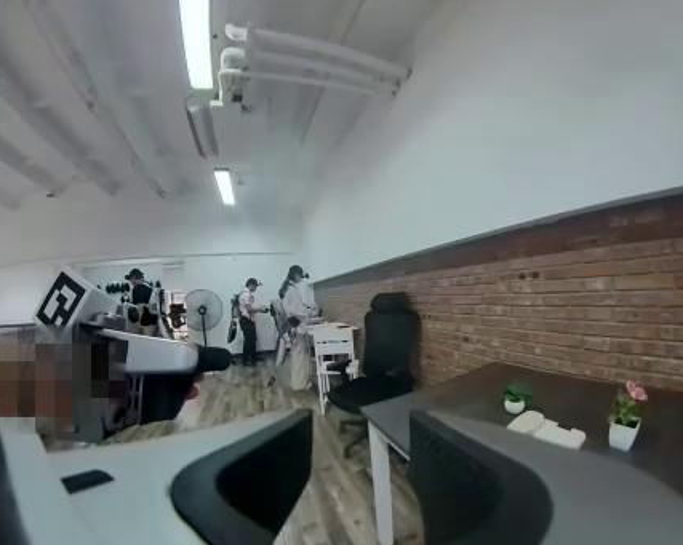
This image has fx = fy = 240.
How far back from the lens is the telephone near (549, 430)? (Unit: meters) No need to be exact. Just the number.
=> 0.4
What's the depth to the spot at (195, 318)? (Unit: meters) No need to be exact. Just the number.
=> 4.2
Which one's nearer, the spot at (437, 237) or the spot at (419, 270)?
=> spot at (437, 237)
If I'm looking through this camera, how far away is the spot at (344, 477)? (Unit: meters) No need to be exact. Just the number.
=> 1.2
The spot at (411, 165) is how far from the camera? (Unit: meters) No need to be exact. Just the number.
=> 1.6
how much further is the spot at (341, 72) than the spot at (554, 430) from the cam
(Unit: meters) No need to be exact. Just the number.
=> 1.2
